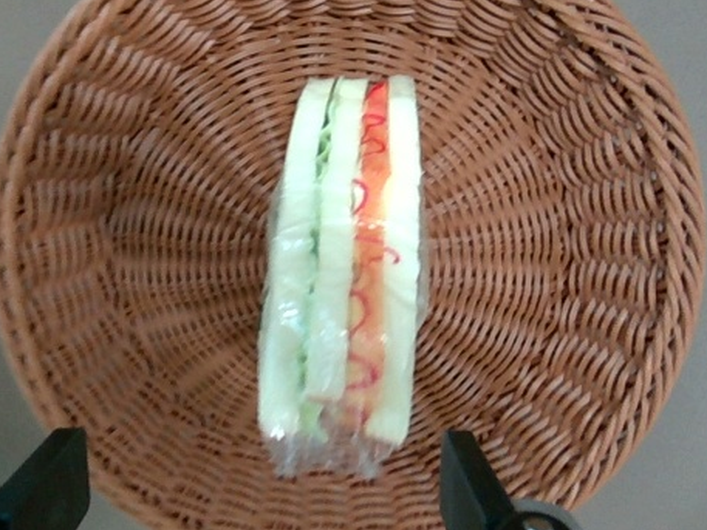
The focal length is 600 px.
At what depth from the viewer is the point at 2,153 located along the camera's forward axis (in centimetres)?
23.2

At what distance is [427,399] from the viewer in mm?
304

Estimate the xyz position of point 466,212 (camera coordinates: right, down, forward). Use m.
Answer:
(0.052, -0.024, 0.280)

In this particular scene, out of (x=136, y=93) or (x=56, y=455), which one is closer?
(x=56, y=455)

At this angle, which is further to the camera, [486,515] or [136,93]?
[136,93]

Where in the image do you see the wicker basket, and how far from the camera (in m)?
(124, 255), 0.286 m

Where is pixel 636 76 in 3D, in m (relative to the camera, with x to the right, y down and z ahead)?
(0.104, -0.069, 0.224)

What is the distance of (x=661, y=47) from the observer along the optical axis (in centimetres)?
28.2

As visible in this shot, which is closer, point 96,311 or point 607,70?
point 607,70

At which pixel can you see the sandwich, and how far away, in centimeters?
[341, 278], 19.3 centimeters

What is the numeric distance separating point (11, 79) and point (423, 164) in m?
0.201

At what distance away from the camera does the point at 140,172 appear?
0.276 meters

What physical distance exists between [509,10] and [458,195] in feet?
0.263

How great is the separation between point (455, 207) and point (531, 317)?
6.6 centimetres

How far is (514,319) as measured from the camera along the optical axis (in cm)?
29.1

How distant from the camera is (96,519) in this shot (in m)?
0.331

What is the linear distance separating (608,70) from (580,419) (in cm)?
14.7

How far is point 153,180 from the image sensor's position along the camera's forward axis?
27.7 cm

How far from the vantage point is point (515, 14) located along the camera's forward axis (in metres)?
0.237
